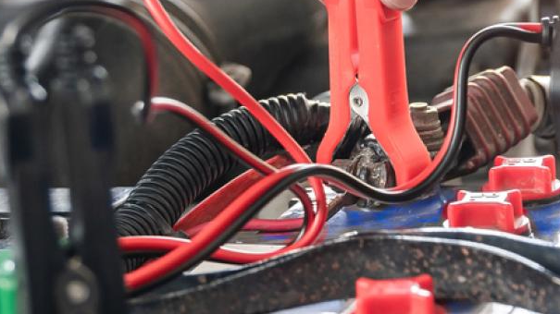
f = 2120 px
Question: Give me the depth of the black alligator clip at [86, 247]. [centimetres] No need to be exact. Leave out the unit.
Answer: 53

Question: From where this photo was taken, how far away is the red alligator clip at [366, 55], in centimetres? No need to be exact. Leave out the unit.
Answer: 72

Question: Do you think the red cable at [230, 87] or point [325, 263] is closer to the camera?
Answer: point [325, 263]

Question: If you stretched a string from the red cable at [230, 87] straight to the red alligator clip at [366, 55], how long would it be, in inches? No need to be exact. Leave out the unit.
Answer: 2

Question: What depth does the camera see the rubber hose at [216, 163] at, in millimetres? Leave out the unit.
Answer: 737

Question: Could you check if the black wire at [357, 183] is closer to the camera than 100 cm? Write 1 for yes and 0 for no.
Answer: 1

